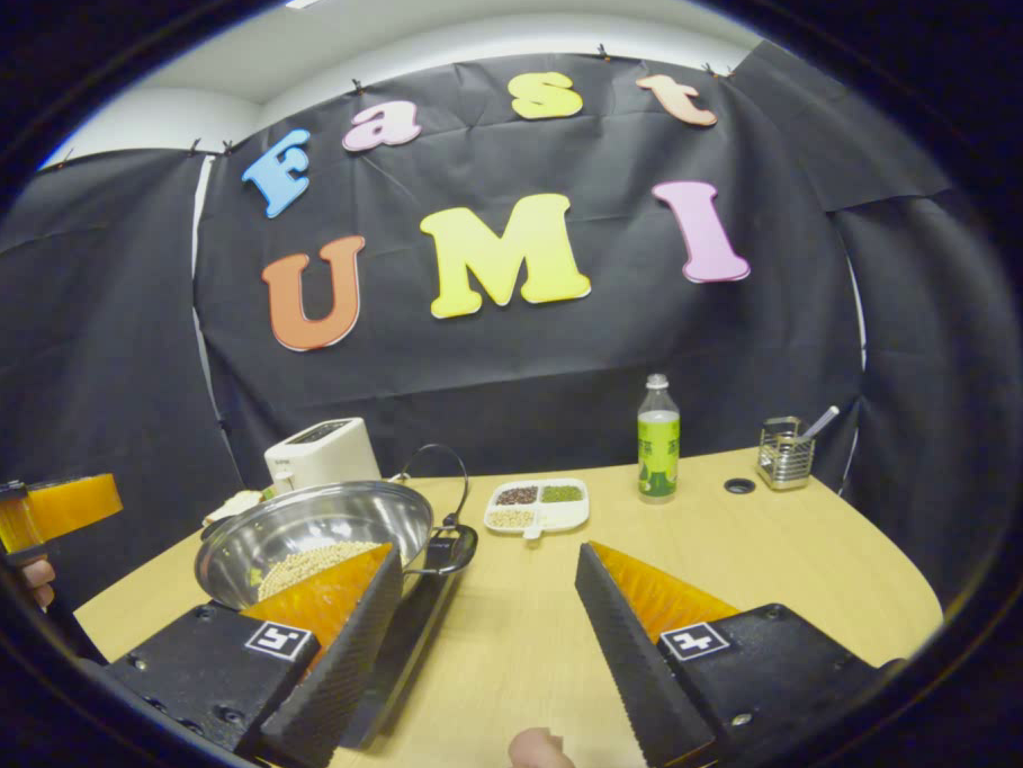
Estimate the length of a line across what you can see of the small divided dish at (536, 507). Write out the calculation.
Actual span ≈ 16.1 cm
Edge pixels: (484, 514), (588, 505)
Span in the image = sqrt((588 - 484)^2 + (514 - 505)^2) = 104 px
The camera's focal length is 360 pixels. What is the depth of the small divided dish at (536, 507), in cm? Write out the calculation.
Depth = focal length * actual span / span in the image = 360 * 16.1 / 104 = 55.7 cm
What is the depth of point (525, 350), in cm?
77.4
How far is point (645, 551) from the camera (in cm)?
38.8
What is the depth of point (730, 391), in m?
0.689
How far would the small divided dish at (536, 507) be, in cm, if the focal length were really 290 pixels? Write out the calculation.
Depth = focal length * actual span / span in the image = 290 * 16.1 / 104 = 44.9 cm
